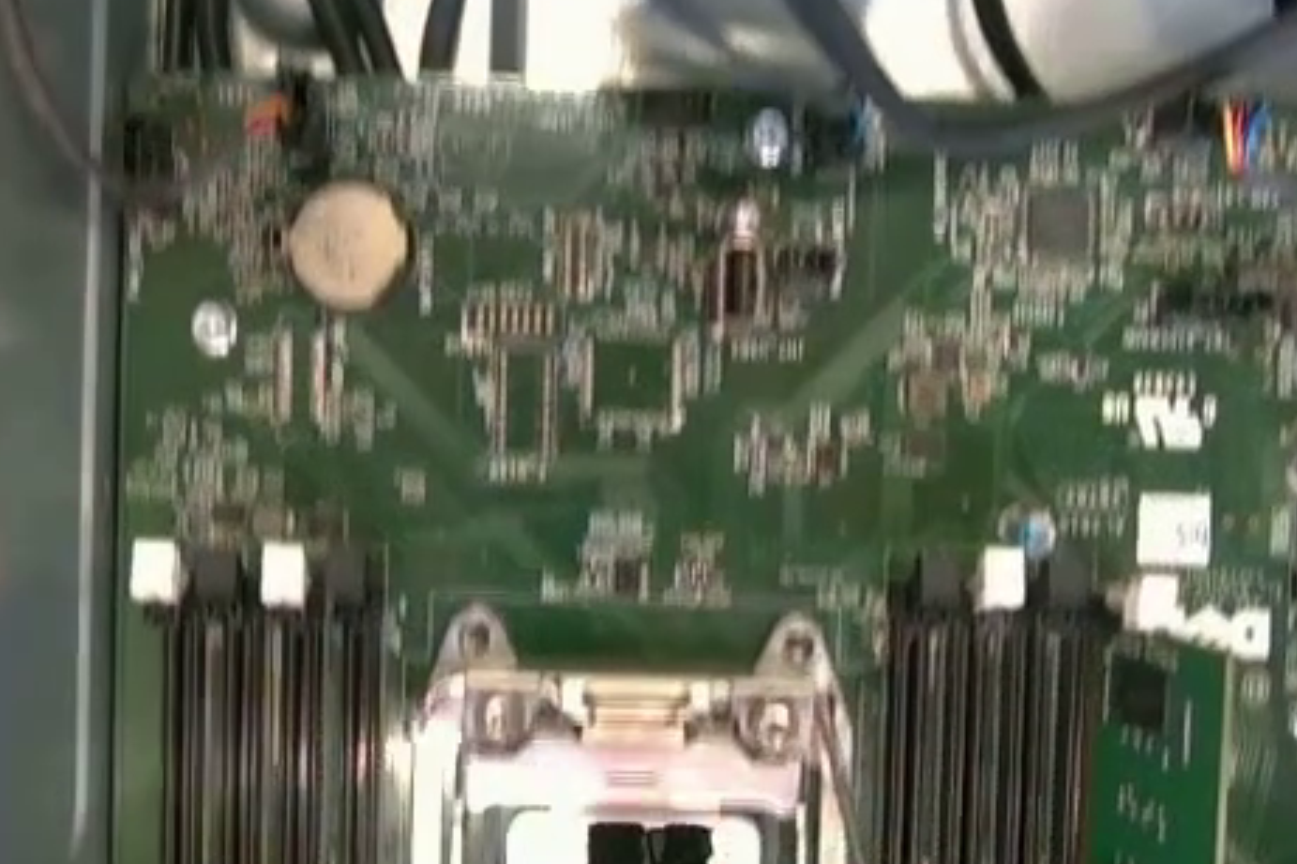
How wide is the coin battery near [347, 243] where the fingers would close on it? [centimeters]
Roughly 2.1 cm.

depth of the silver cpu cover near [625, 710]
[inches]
That's 7.4 in.

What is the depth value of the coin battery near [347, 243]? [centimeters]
The camera is 18.7 cm from the coin battery near [347, 243].

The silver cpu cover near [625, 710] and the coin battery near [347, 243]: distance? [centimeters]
9.1 cm or so.

